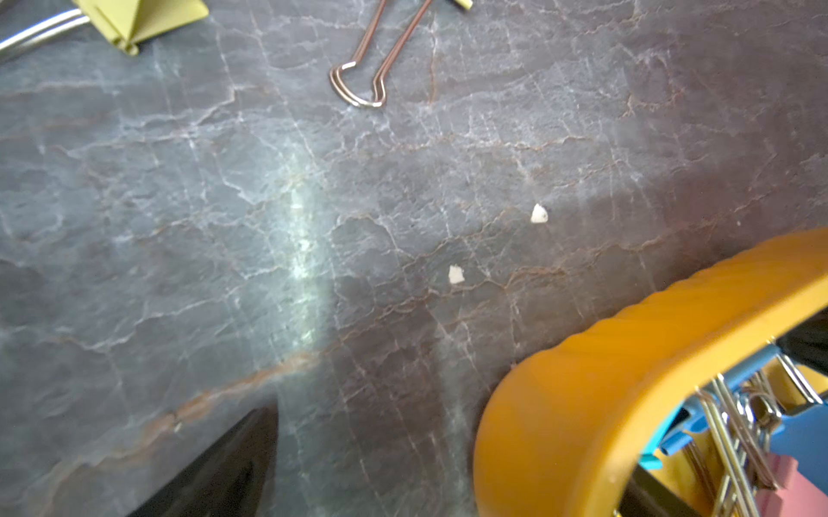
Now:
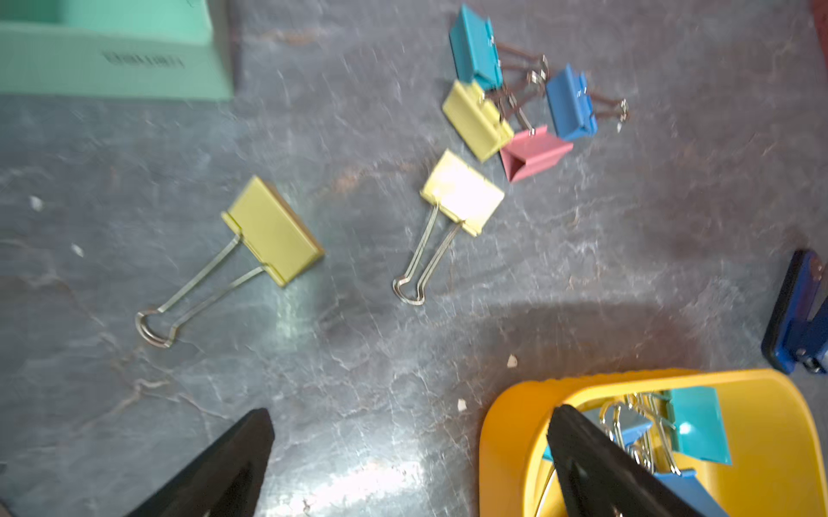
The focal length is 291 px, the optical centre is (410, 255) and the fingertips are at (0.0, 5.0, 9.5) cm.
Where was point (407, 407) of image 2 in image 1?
[361, 271]
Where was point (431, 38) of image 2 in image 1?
out of view
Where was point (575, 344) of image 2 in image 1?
[639, 195]
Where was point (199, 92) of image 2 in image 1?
out of view
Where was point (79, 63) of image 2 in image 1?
out of view
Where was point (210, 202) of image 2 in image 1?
out of view
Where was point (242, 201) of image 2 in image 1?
out of view
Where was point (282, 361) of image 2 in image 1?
[131, 181]
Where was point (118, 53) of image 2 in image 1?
out of view
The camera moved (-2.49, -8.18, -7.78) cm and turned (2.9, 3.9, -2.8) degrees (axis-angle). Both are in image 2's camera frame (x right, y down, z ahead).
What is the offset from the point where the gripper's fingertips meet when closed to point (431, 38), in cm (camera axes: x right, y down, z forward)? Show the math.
In image 1: out of view, so can't triangulate
Depth by eye ~ 23.6 cm
Right of the camera ~ 1.7 cm
Down from the camera ~ -16.6 cm
From the fingertips = (right, down, depth) - fingertips = (1.7, -16.6, 23.6) - (0.0, 5.0, 9.5) = (1.7, -21.6, 14.1) cm
Between the fingers? no
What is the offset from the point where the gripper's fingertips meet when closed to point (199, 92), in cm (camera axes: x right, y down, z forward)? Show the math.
In image 1: out of view, so can't triangulate
Depth by eye ~ 17.1 cm
Right of the camera ~ -12.5 cm
Down from the camera ~ -9.0 cm
From the fingertips = (right, down, depth) - fingertips = (-12.5, -9.0, 17.1) - (0.0, 5.0, 9.5) = (-12.5, -14.0, 7.6) cm
Between the fingers? no
